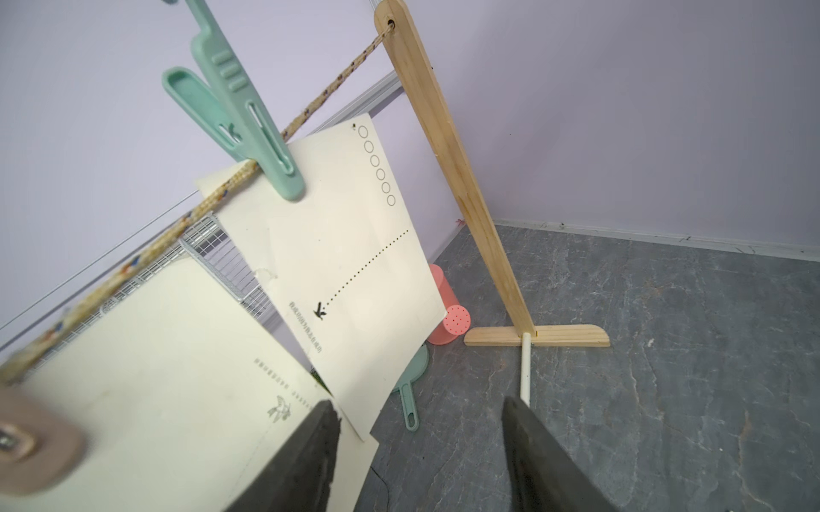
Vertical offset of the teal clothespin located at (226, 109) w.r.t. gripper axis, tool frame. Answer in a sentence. Viewed through the wrist-mounted camera, the teal clothespin located at (226, 109) is displaced vertically from the gripper's boresight by 8.4 cm up.
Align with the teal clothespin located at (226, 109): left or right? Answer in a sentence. To grasp the teal clothespin located at (226, 109), the jaws have to slide left.
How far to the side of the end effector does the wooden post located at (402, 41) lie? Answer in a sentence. The left/right displacement of the wooden post located at (402, 41) relative to the tool tip is 0.8 cm left.
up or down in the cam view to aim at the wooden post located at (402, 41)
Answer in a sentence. Going by the hand-eye camera, the hand must shift toward the wooden post located at (402, 41) up.
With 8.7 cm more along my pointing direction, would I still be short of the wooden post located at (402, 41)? Yep.
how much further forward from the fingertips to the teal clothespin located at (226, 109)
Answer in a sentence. In the gripper's forward direction, the gap from the tips to the teal clothespin located at (226, 109) measures 5.7 cm.
